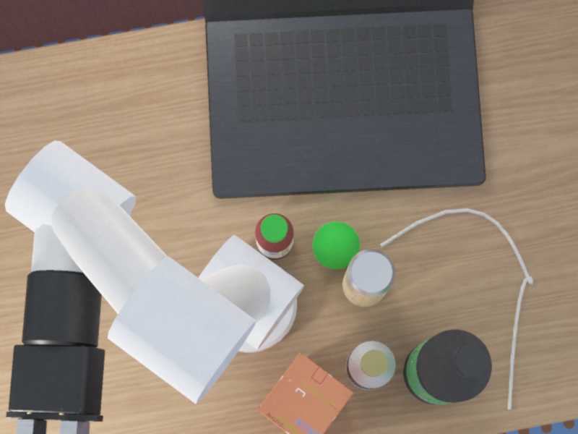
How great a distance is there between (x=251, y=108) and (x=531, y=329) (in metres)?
0.43

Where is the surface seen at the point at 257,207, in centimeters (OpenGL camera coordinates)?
(-3.8, 1.1, -153.4)

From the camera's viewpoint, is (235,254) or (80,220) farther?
(235,254)

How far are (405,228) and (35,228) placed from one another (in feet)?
1.66

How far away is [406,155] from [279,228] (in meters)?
0.21

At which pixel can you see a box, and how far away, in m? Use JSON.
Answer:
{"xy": [305, 398], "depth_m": 1.300}

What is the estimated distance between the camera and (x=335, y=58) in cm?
155.1

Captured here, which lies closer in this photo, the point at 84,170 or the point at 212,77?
the point at 84,170

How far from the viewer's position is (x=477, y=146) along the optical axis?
1.53 meters

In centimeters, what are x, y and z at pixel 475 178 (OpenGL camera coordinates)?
(22.6, 4.7, -152.9)

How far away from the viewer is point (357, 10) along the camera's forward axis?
155.7cm

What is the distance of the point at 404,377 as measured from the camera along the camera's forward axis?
1.50 metres

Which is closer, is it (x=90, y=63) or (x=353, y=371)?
(x=353, y=371)

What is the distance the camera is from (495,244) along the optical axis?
1528 mm

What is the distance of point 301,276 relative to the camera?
152.1 cm

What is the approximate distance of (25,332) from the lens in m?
1.18

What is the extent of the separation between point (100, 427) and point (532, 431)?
929mm

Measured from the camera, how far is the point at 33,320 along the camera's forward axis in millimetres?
1168
